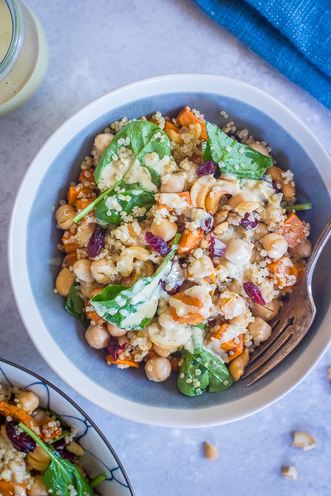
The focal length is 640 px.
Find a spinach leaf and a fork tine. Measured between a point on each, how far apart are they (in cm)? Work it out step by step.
Spinach leaf: at (134, 162), depth ≈ 32.5 cm
Fork tine: at (270, 354), depth ≈ 33.7 cm
Gap in the image plane ≈ 12.3 cm
Depth gap = 33.7 − 32.5 = 1.2 cm
Distance = √(gap in the image plane² + depth gap²) = √(12.3² + 1.2²) = 12.4 cm
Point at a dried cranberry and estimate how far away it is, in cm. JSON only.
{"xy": [20, 438], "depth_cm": 33.5}
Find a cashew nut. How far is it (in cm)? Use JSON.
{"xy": [168, 335], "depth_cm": 32.5}
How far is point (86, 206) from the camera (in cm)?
33.1
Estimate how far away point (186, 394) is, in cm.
33.9
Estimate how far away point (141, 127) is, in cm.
32.3
